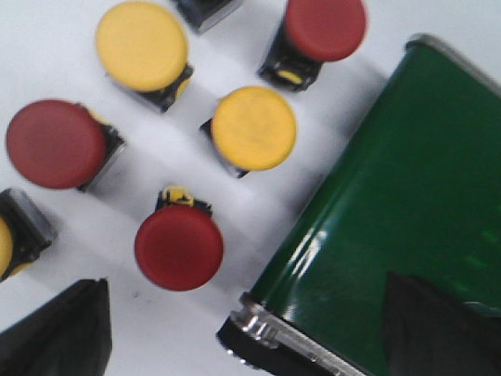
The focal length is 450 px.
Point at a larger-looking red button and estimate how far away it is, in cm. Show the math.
Pixel: (325, 28)
Endpoints: (286, 31), (365, 31)
Apparent span = 365 - 286 = 79 px
Real span: about 3.6 cm
Depth = focal length * real span / apparent span = 450 * 3.6 / 79 = 20.5 cm
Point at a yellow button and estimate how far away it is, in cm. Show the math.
Pixel: (141, 44)
Endpoints: (96, 46), (187, 46)
Apparent span = 187 - 96 = 91 px
Real span: about 3.7 cm
Depth = focal length * real span / apparent span = 450 * 3.7 / 91 = 18.3 cm
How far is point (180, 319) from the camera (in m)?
0.273
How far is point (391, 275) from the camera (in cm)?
11.5
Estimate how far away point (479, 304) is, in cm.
22.5
